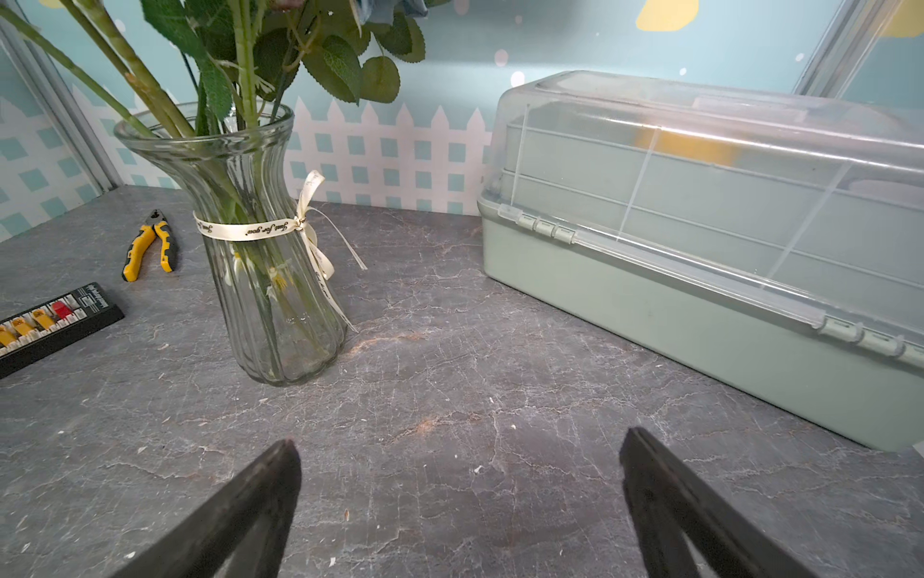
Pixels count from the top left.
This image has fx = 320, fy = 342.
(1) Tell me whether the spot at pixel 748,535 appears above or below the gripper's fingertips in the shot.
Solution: below
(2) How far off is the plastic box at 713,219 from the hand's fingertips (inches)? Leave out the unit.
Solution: 11.3
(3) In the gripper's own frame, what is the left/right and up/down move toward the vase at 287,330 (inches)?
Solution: left: 6.0 and down: 3.1
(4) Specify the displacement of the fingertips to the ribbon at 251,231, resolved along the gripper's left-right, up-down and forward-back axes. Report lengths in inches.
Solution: left: 6.0, up: 0.4 and forward: 6.4
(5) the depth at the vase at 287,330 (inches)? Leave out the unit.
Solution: 11.4
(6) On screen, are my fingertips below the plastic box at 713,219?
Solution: yes
